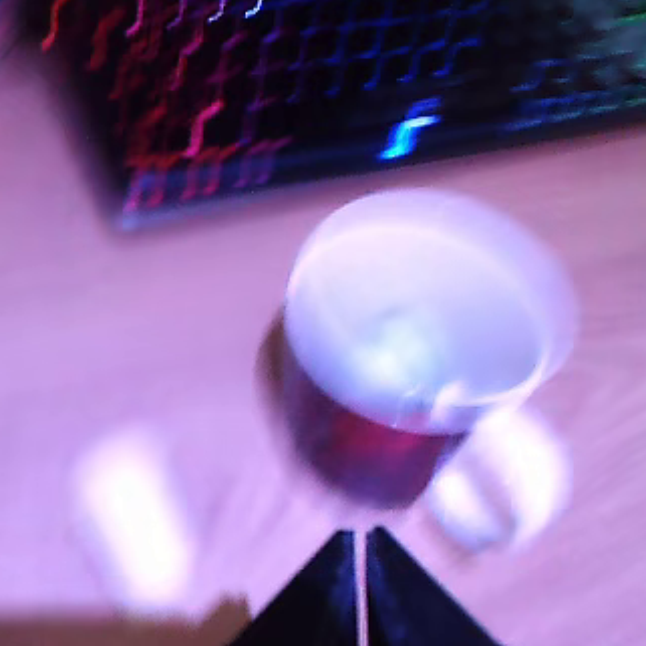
1. What's the actual width across the capsule at [135, 514]?
A. 1.2 in B. 0.3 in C. 0.6 in D. 2.4 in
A
